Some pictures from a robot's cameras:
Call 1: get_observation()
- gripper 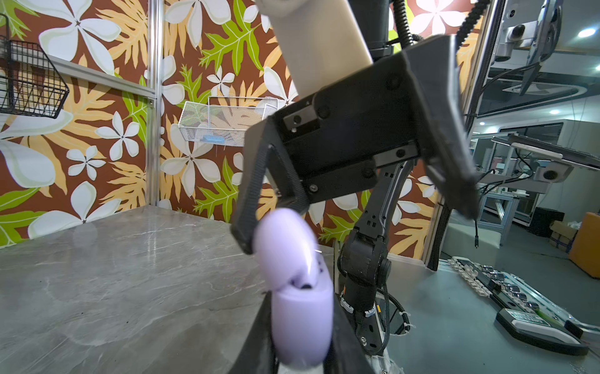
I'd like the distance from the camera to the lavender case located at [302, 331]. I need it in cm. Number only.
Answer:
6.1
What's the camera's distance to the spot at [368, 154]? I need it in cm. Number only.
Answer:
13.9
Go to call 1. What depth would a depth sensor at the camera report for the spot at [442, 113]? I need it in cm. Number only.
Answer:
8.0
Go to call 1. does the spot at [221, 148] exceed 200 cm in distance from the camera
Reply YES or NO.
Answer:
NO
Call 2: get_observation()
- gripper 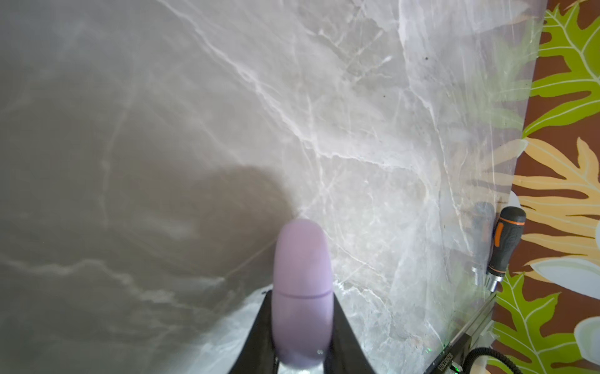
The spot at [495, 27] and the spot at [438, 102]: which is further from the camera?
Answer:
spot at [495, 27]
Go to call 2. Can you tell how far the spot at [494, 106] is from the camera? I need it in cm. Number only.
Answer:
29.0
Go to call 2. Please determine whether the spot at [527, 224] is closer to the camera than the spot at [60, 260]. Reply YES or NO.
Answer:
NO
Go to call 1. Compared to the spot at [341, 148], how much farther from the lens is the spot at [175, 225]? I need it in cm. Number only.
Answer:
52.9
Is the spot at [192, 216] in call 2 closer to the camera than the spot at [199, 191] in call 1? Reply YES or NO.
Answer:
YES
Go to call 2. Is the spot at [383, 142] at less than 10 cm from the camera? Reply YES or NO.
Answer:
NO
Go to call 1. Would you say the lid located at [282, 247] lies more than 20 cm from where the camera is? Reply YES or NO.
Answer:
NO
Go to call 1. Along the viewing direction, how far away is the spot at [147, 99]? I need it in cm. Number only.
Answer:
76.7
